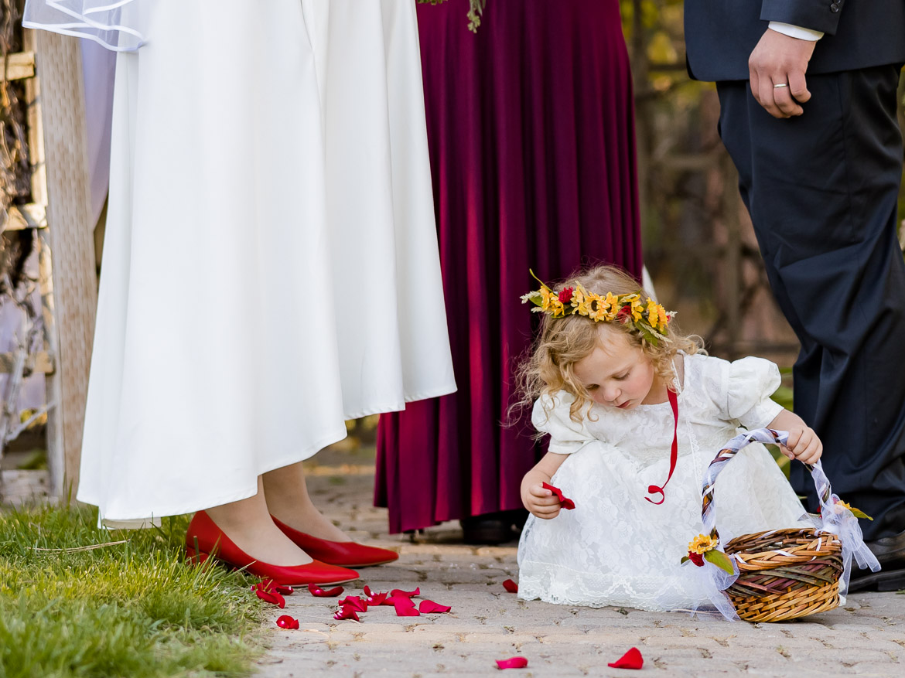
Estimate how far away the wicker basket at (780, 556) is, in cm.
408.4
